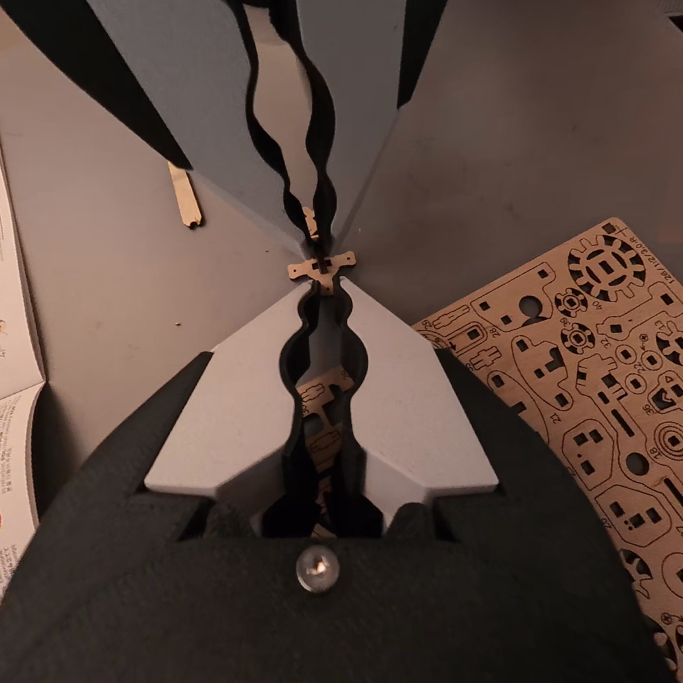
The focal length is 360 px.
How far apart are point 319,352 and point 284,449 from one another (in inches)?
3.08

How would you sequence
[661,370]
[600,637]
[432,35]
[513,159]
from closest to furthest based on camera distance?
[600,637] → [432,35] → [661,370] → [513,159]

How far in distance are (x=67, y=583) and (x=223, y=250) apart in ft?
0.427

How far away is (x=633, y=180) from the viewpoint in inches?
6.50

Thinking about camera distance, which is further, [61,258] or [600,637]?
[61,258]

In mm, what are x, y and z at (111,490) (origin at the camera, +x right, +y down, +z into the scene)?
(-41, 26, 65)

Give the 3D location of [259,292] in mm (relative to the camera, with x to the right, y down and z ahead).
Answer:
(-36, -22, 154)

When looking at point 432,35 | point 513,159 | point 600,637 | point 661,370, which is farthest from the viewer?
point 513,159

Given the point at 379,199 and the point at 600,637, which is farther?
the point at 379,199

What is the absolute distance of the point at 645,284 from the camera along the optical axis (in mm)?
152

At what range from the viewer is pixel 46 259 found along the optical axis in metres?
0.158

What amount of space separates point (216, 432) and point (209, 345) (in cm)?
8.2

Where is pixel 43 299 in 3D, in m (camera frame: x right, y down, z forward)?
(-0.132, -0.019, 0.155)

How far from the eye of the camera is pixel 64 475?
0.139 m

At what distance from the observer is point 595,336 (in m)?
0.147

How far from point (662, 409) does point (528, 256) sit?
0.074 m

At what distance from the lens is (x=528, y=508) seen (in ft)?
0.212

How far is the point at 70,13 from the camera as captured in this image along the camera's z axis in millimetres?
60

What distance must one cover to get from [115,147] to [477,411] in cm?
20.2

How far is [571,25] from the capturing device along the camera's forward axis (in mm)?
186

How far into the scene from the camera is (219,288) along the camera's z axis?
155mm

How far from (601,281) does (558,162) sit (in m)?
0.061

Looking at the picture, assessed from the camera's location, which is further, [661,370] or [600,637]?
[661,370]
